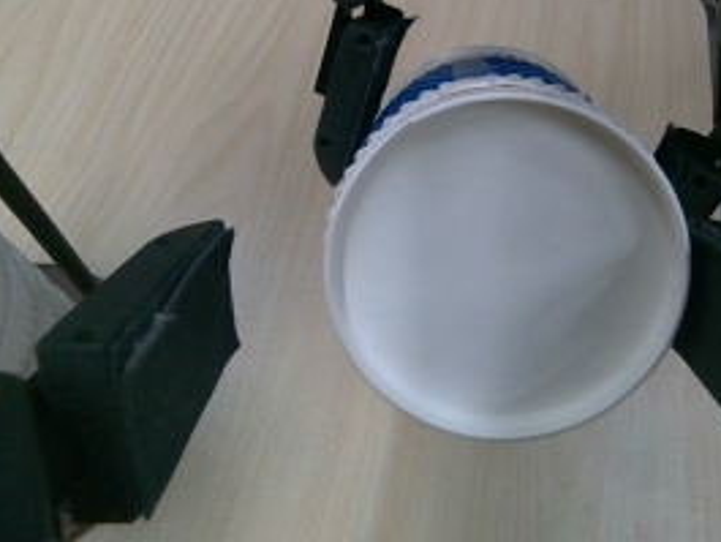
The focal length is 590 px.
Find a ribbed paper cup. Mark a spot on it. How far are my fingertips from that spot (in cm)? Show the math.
Where the fingertips would meet: pixel (448, 254), depth ≈ 11.4 cm
Ribbed paper cup: pixel (507, 241), depth ≈ 8.4 cm
Ahead = object depth − fingertip depth = 8.4 − 11.4 = -3.0 cm
Right of the fingertips ≈ 0.6 cm
Down from the fingertips ≈ -0.4 cm
Distance = √(ahead² + right² + down²) = √((-3.0)² + 0.6² + (-0.4)²) = 3.1 cm
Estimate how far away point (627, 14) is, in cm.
37.5
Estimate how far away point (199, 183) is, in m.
0.275
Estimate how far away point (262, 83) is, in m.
0.310
